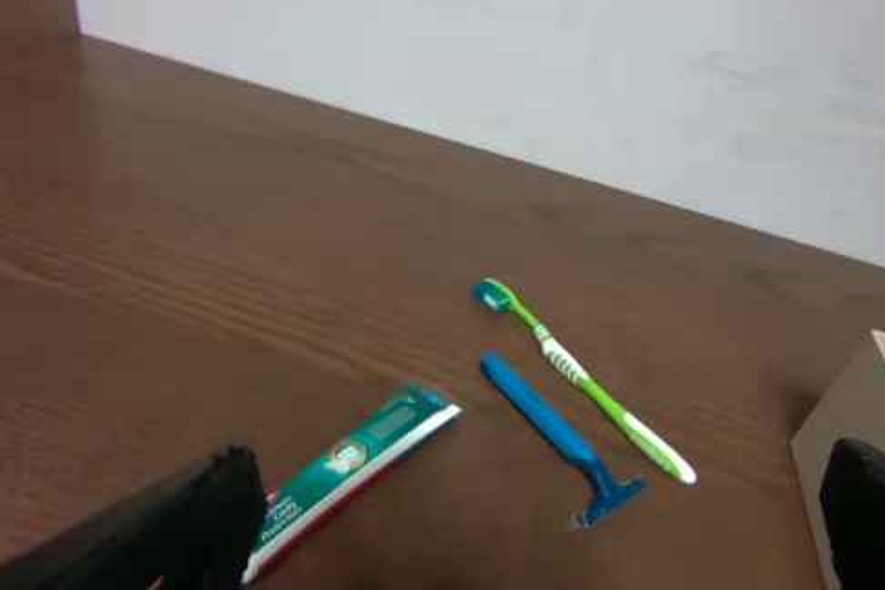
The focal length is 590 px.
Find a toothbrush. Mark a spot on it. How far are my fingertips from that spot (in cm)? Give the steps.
Where the fingertips would meet: at (523, 473), depth ≈ 9.5 cm
Toothbrush: at (490, 290), depth ≈ 40.1 cm
Forward = object depth − fingertip depth = 40.1 − 9.5 = 30.6 cm
Right of the fingertips ≈ -2.5 cm
Down from the fingertips ≈ -1.6 cm
Straight-line distance = √(forward² + right² + down²) = √(30.6² + (-2.5)² + (-1.6)²) = 30.7 cm
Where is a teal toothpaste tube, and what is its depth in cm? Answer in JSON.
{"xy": [417, 414], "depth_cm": 29.6}
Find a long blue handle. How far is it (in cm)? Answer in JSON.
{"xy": [567, 441], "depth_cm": 30.0}
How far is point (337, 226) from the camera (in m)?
0.439
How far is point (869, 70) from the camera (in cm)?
52.3
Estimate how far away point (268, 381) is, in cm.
30.6
